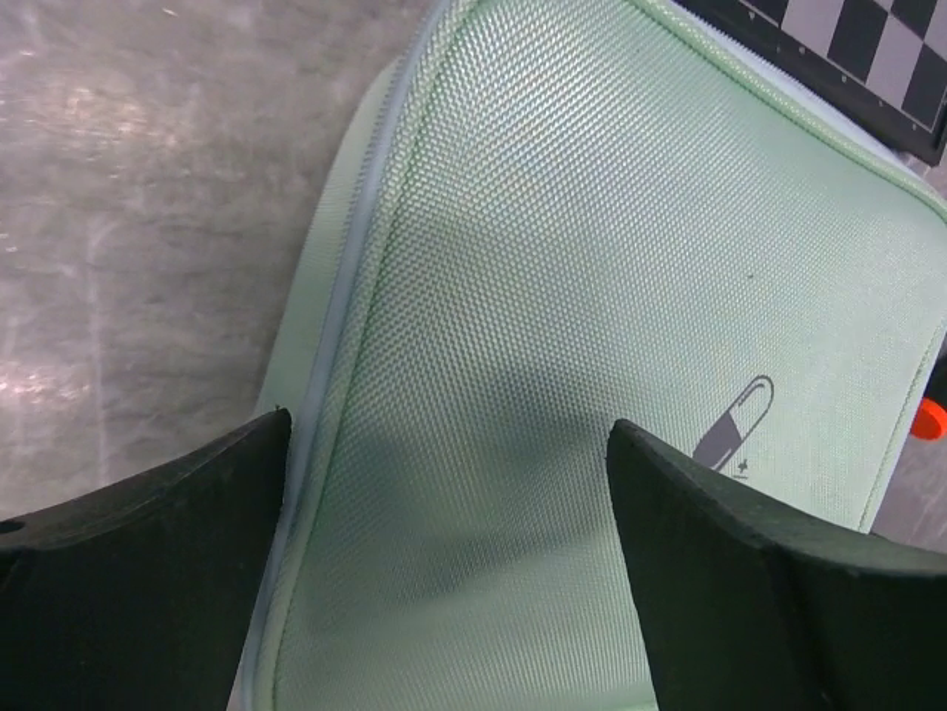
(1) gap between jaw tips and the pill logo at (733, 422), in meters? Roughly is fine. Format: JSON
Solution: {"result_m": 0.10}
